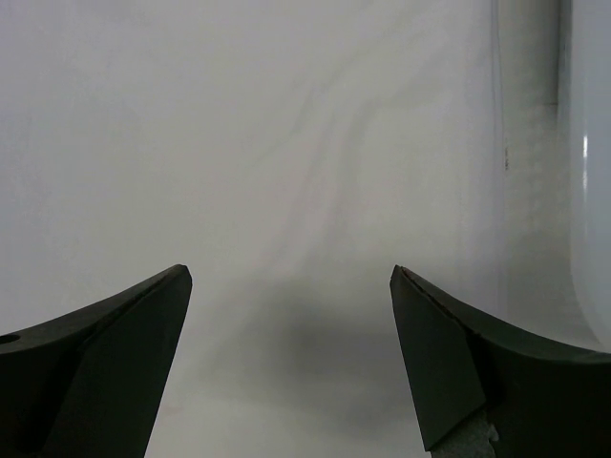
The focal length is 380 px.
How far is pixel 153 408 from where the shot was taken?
0.12 meters

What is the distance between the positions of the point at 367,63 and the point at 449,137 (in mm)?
64

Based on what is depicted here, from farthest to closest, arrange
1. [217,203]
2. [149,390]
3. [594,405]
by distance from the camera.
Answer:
[217,203] → [149,390] → [594,405]

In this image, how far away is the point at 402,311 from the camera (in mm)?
135

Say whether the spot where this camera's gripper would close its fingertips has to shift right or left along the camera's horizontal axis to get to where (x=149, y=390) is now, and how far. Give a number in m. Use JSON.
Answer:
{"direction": "left", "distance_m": 0.041}

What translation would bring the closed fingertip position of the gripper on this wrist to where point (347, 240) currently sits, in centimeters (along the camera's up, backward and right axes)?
(1.3, -7.1, 3.1)

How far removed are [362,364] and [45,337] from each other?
0.580ft

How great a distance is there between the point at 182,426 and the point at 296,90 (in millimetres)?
226

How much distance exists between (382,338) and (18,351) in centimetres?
18.5

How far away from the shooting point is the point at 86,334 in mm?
80

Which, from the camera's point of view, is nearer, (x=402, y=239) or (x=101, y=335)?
(x=101, y=335)

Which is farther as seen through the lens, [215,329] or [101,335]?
[215,329]

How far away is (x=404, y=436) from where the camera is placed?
21.6 cm

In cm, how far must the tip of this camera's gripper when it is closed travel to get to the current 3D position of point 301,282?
7.7

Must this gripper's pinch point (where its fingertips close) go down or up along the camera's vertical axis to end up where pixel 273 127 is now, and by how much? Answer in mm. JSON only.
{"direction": "up", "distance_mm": 82}

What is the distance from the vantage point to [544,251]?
200mm

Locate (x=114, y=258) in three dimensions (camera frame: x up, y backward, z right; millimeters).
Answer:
(-16, -249, -129)

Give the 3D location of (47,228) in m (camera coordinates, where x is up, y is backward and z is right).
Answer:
(0.004, -0.259, -0.181)

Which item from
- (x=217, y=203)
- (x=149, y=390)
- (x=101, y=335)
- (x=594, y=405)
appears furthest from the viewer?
(x=217, y=203)

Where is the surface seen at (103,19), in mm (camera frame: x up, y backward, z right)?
(145, -248, -136)

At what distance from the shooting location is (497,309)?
0.674 feet

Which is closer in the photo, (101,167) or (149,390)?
(149,390)

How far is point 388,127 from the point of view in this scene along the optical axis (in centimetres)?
21.5

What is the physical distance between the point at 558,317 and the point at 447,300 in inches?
5.38

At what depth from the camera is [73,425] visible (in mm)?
76

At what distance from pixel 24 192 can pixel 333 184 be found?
22.0cm

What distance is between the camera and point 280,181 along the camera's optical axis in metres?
0.23
